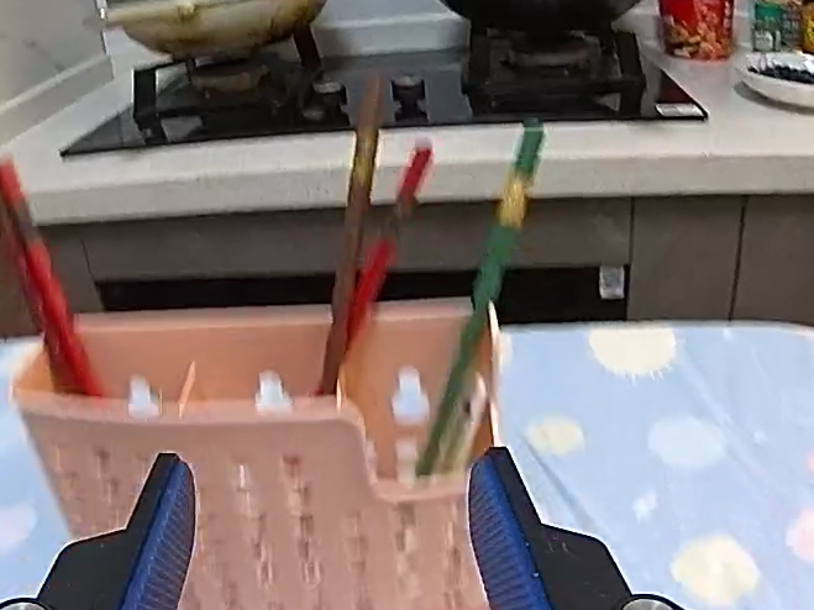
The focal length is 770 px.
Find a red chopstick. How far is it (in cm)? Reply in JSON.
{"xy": [419, 161], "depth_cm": 28.9}
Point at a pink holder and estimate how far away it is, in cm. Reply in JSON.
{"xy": [323, 545], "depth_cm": 28.7}
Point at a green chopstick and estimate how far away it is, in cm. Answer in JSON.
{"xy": [500, 243], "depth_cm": 29.3}
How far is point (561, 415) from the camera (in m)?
0.45
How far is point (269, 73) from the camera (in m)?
1.04
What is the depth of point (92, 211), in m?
0.81
